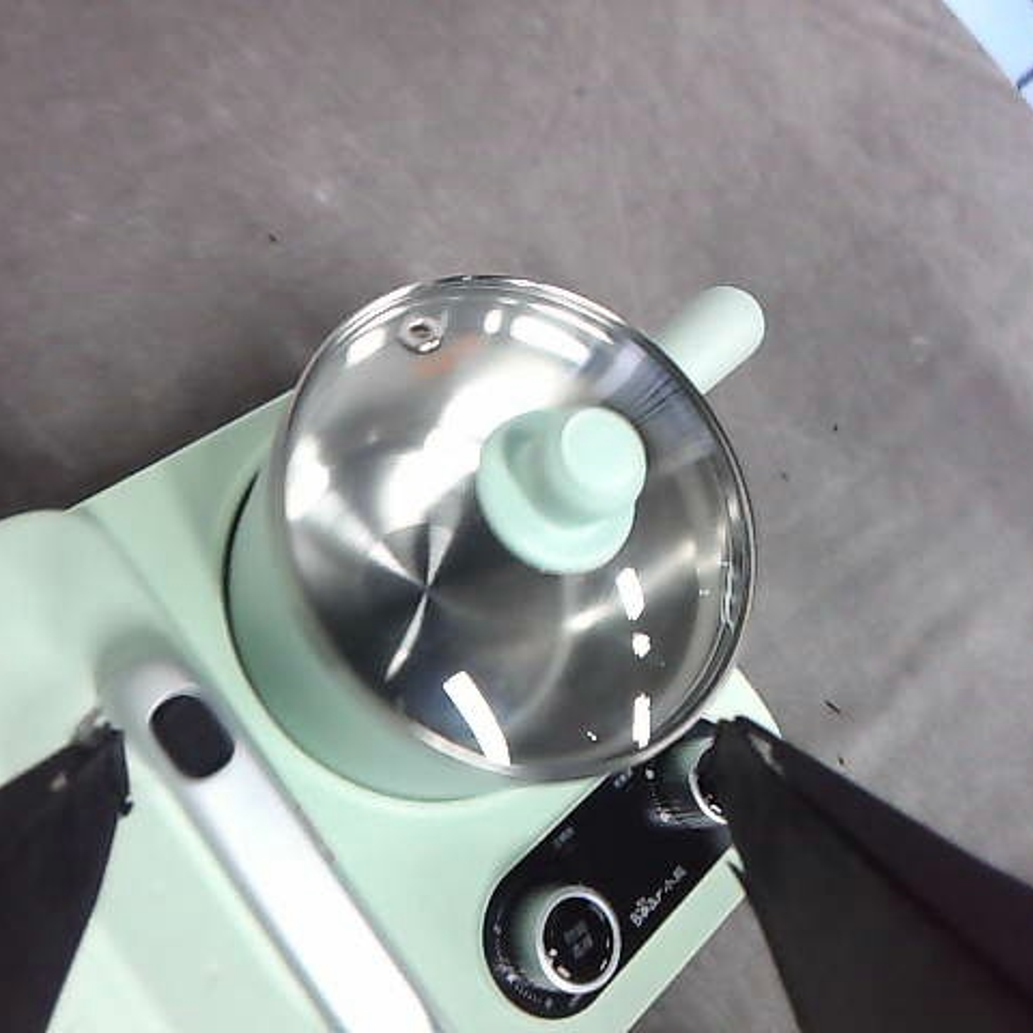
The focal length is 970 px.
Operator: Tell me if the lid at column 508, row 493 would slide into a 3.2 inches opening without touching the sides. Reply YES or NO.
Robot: NO
